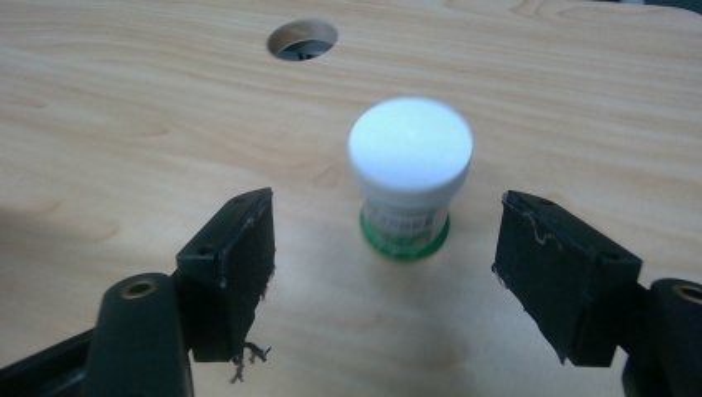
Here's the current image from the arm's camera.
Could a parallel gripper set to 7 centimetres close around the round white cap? Yes.
